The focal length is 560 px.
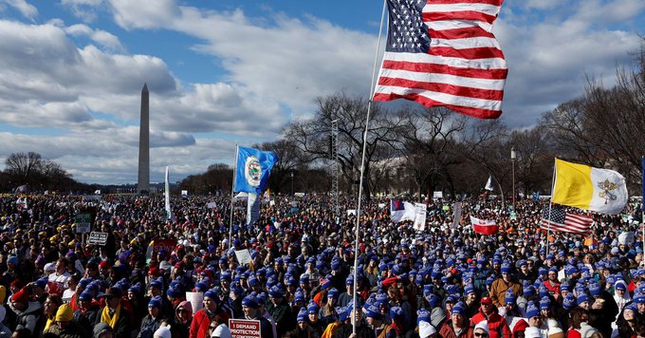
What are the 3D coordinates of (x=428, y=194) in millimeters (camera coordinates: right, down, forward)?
(11906, 2830, 63000)

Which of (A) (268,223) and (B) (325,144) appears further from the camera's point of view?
(B) (325,144)

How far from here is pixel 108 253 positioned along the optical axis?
49.6ft

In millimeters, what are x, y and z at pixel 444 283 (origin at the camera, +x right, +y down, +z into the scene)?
(2132, 1999, 9789)

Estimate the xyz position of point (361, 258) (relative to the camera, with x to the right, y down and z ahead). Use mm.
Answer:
(897, 2043, 12758)

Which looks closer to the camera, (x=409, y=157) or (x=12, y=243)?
(x=12, y=243)

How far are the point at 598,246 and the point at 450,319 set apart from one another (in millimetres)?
11243

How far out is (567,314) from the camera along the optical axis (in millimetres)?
7309

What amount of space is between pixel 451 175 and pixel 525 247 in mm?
55483

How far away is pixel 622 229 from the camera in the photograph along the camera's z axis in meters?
22.1

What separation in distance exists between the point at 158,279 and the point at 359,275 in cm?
312

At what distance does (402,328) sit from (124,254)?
26.4 feet

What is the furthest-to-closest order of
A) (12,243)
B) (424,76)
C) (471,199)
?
(471,199), (12,243), (424,76)

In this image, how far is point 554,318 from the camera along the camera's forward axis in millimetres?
7109

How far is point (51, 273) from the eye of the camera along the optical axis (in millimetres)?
9945

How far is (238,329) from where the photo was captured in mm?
5402

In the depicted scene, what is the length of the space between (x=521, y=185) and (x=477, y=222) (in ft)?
179

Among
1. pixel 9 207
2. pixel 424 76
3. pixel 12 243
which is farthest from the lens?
pixel 9 207

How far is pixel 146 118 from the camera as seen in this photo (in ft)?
195

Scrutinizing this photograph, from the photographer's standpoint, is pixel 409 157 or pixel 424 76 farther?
pixel 409 157

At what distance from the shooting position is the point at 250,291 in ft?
28.2

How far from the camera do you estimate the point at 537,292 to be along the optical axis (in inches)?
319

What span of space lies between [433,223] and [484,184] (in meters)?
46.6
